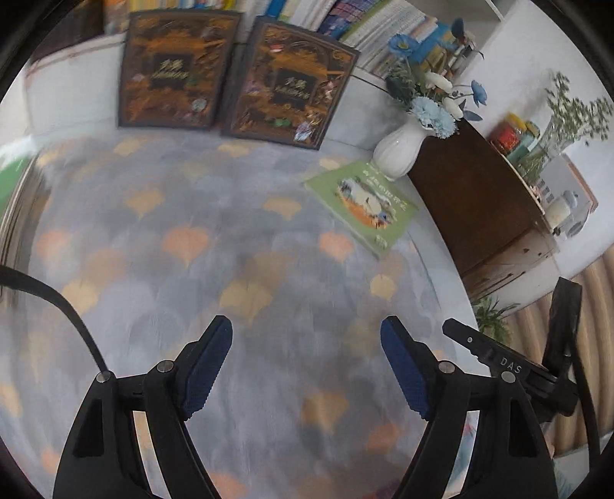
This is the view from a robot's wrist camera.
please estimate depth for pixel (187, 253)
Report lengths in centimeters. 23.7 cm.
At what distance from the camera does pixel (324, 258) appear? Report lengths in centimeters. 30.3 cm.
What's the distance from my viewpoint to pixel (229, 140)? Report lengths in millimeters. 368 mm.
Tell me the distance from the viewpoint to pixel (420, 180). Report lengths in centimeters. 54.2 cm.
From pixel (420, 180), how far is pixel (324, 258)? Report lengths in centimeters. 41.7 cm.
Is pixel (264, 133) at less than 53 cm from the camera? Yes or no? Yes.
